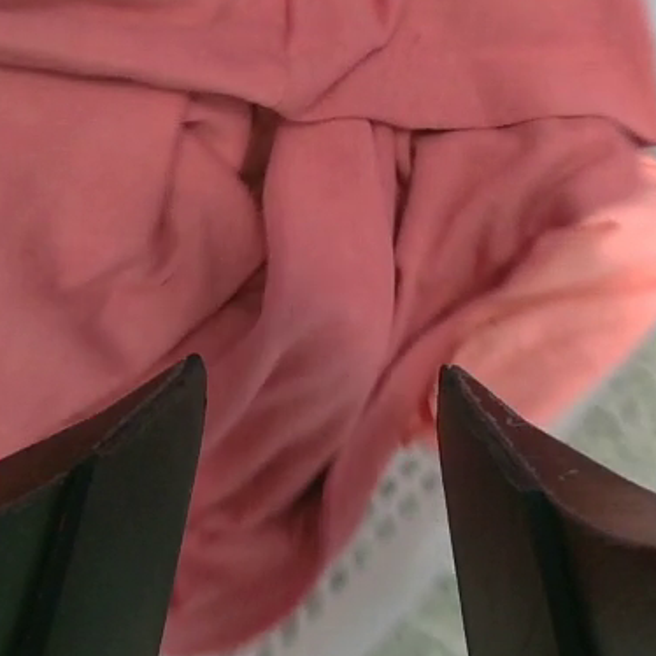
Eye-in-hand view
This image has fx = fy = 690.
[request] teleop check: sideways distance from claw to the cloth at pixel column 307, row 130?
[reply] About 0.7 centimetres left, I think.
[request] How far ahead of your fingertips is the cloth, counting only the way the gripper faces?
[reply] Close to 8.7 centimetres.
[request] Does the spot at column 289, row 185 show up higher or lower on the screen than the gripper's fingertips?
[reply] The spot at column 289, row 185 is higher in the 2D image.
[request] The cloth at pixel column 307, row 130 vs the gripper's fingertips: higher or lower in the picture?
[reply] In the picture, the cloth at pixel column 307, row 130 appears higher than the gripper's fingertips.
